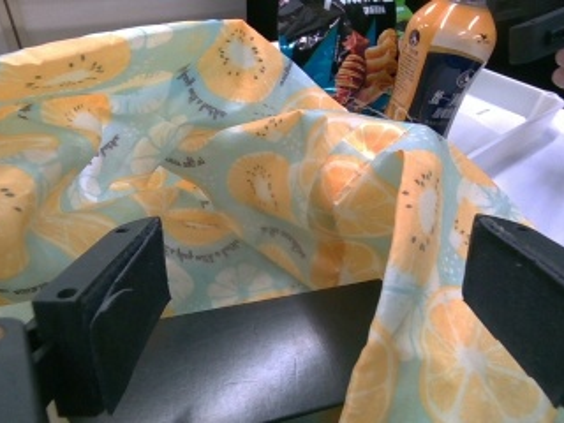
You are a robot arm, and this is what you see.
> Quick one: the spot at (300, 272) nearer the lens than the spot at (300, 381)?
nope
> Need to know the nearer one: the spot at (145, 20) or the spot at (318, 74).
spot at (318, 74)
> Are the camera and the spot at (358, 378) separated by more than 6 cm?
yep
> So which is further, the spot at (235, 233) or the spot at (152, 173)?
spot at (235, 233)
